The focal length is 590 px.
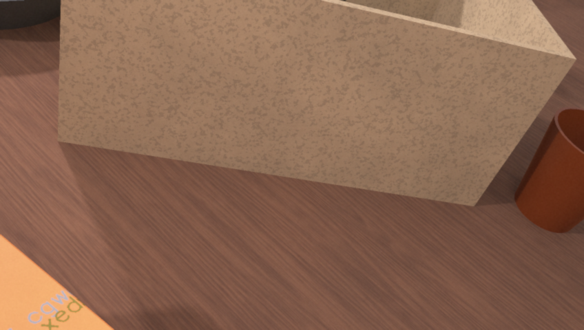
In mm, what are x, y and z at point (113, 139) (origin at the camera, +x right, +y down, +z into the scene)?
(-146, -21, 485)

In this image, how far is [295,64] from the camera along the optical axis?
447 millimetres

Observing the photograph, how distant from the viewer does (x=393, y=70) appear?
1.497 ft

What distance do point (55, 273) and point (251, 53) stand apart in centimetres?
20.5

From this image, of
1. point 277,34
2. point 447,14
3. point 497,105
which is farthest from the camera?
point 447,14

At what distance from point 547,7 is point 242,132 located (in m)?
0.772

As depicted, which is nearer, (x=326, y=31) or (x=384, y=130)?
(x=326, y=31)

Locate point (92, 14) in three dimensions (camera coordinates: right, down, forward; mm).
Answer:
(-137, -104, 408)

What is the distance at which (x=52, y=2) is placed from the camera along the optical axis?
56.6 cm

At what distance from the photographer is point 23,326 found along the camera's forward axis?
0.194 metres

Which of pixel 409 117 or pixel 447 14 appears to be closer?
pixel 409 117

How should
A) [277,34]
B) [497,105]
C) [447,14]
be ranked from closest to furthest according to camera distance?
[277,34]
[497,105]
[447,14]

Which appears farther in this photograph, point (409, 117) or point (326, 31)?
point (409, 117)

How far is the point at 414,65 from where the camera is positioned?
454 millimetres

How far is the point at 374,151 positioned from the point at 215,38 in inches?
6.78

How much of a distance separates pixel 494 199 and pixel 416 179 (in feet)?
0.332

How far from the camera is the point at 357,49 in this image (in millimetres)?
441

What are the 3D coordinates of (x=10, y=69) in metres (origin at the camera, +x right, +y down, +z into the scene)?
(-0.251, -0.085, 0.529)

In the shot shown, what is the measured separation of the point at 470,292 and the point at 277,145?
0.657ft

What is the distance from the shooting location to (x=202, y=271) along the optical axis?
428mm

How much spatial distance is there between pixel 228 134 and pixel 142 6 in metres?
0.128

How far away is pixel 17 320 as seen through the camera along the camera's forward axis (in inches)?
7.70

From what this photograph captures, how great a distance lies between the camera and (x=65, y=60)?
43.1 centimetres
